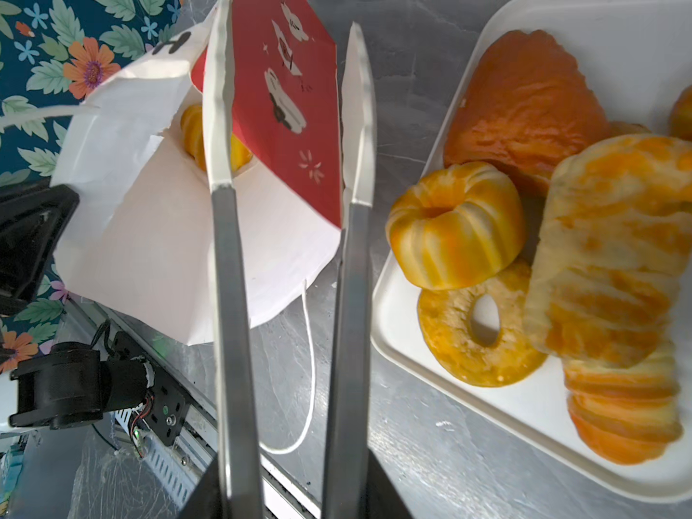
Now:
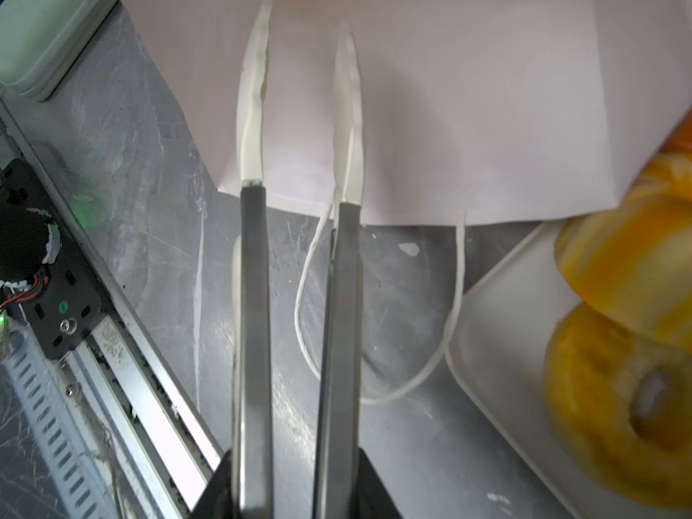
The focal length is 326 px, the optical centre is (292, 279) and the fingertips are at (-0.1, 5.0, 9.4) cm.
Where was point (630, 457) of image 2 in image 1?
[470, 360]
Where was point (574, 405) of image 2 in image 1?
[432, 343]
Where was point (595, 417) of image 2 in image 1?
[442, 344]
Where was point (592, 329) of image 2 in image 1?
[424, 293]
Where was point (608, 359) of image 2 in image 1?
[436, 307]
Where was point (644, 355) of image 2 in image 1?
[456, 296]
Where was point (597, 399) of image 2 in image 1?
[439, 334]
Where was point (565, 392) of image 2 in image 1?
[426, 337]
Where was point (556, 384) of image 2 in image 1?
[422, 334]
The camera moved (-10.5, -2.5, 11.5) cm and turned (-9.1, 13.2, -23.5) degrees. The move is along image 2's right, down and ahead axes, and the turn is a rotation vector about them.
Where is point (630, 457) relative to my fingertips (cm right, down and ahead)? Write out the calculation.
Match in image 1: (470, 360)
Lens distortion: small
Without the rotation = (470, 360) rotated by (9.1, -13.2, 23.5) degrees = (349, 346)
Disparity in x = 349 − 630 = -281 px
Pixels from centre = 349 − 292 = 57 px
Depth = (focal length × move right − pixels from centre × move ahead) ÷ disparity = (326 × (-10.5) − 57 × 11.5) ÷ (-281) = (-3423 − 655.5) ÷ (-281) = -4078.5 ÷ (-281) = 14.5 cm
Right of the camera ≈ 15.1 cm
Down from the camera ≈ 7.5 cm
Offset = (right, down, depth) − fingertips = (15.1, 7.5, 14.5) − (-0.1, 5.0, 9.4) = (15.2, 2.5, 5.1) cm
Would closing now pinch that exact spot? no
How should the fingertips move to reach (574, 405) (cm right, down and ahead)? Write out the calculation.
Match in image 1: (432, 343)
Lens distortion: small
Without the rotation = (432, 343) rotated by (9.1, -13.2, 23.5) degrees = (326, 321)
Disparity in x = 326 − 574 = -248 px
Pixels from centre = 326 − 292 = 34 px
Depth = (focal length × move right − pixels from centre × move ahead) ÷ disparity = (326 × (-10.5) − 34 × 11.5) ÷ (-248) = (-3423 − 391) ÷ (-248) = -3814 ÷ (-248) = 15.4 cm
Right of the camera ≈ 13.3 cm
Down from the camera ≈ 5.6 cm
Offset = (right, down, depth) − fingertips = (13.3, 5.6, 15.4) − (-0.1, 5.0, 9.4) = (13.4, 0.6, 6.0) cm
Would closing now pinch that exact spot? no
